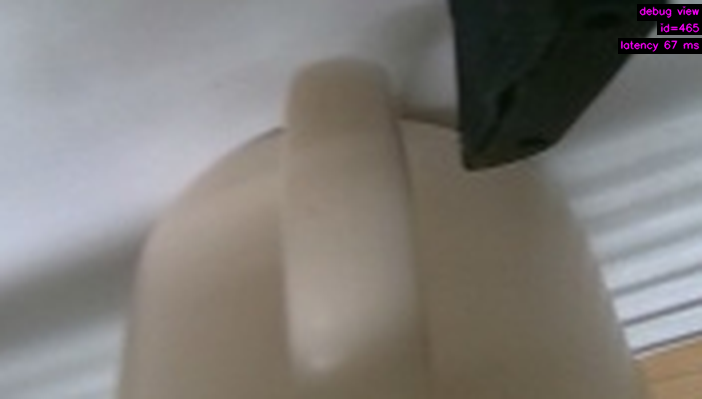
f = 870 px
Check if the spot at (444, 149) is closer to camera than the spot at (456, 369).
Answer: No
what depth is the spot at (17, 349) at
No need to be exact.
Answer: The spot at (17, 349) sits about 18 centimetres away.
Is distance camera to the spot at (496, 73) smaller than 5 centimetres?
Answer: No
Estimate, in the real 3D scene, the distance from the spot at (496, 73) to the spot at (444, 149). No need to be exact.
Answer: Around 5 centimetres, point to point.
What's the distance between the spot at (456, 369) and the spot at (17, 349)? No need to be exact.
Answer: About 11 centimetres, straight-line.
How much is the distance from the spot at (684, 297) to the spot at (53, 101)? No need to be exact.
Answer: About 13 centimetres apart.
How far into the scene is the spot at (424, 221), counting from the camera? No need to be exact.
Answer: Its depth is about 12 centimetres.
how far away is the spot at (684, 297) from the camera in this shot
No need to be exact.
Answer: The camera is 18 centimetres from the spot at (684, 297).
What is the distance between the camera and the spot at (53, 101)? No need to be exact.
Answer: The spot at (53, 101) sits about 14 centimetres away.
